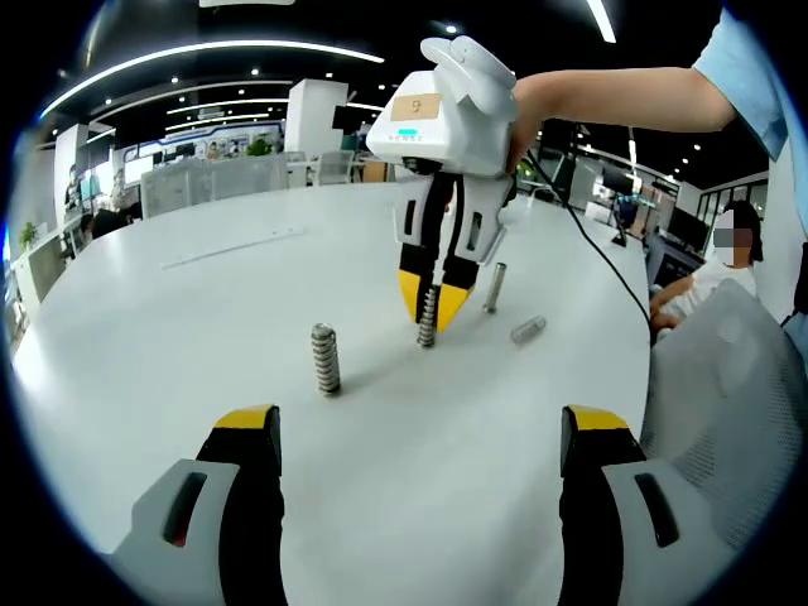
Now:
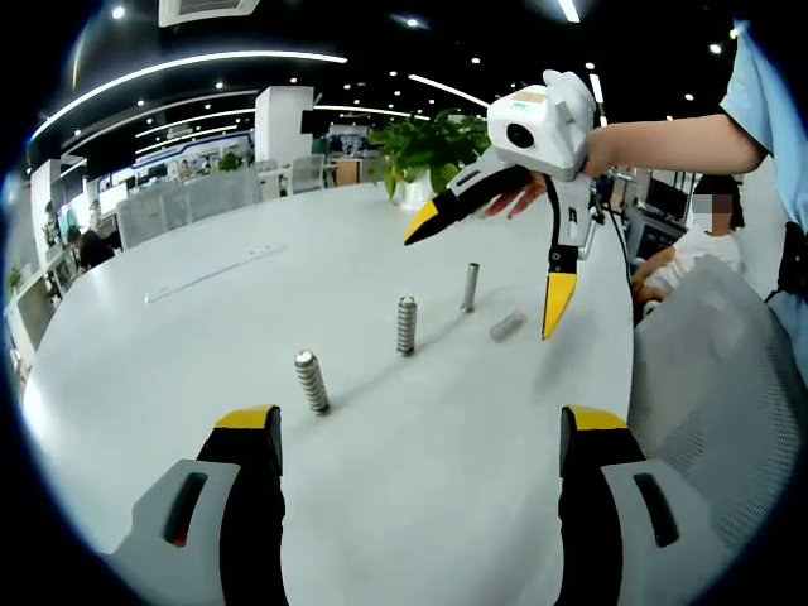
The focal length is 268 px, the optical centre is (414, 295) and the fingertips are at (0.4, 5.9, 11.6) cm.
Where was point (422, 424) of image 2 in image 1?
[435, 417]
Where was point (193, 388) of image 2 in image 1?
[199, 359]
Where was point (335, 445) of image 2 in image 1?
[342, 428]
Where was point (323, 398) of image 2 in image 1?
[335, 378]
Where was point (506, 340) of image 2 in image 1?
[525, 344]
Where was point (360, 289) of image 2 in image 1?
[382, 279]
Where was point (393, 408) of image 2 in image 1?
[407, 397]
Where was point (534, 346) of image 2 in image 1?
[552, 353]
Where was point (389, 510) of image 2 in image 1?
[390, 502]
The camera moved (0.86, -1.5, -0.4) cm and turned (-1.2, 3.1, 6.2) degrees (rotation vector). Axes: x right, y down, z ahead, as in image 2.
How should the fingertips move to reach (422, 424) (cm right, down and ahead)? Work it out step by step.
Match in image 1: (435, 417)
Lens distortion: too large to triangulate
Depth ≈ 18.3 cm
Right of the camera ≈ 0.6 cm
Down from the camera ≈ 9.6 cm
From the fingertips = (right, down, depth) - fingertips = (0.6, 9.6, 18.3) - (0.4, 5.9, 11.6) = (0.2, 3.7, 6.7) cm
Would closing now pinch that exact spot? no
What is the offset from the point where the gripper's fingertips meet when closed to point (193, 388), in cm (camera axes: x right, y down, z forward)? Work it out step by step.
Match in image 1: (199, 359)
Lens distortion: too large to triangulate
Depth ≈ 17.8 cm
Right of the camera ≈ -21.0 cm
Down from the camera ≈ 8.8 cm
From the fingertips = (right, down, depth) - fingertips = (-21.0, 8.8, 17.8) - (0.4, 5.9, 11.6) = (-21.4, 2.9, 6.2) cm
Would closing now pinch that exact spot? no
